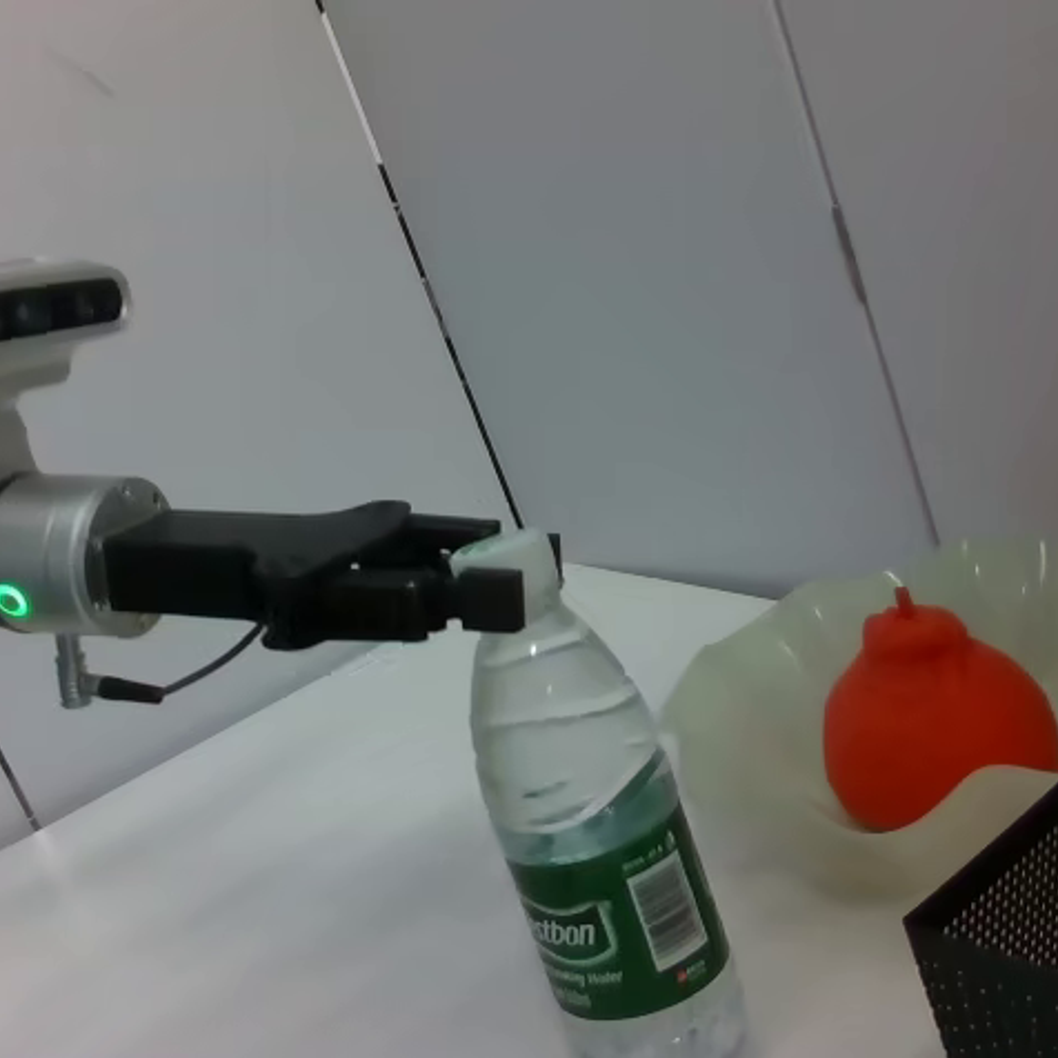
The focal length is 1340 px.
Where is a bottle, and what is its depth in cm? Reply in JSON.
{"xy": [574, 765], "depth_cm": 40.8}
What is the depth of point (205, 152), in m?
0.905
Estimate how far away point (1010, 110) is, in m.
0.533
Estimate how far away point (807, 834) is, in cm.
50.4
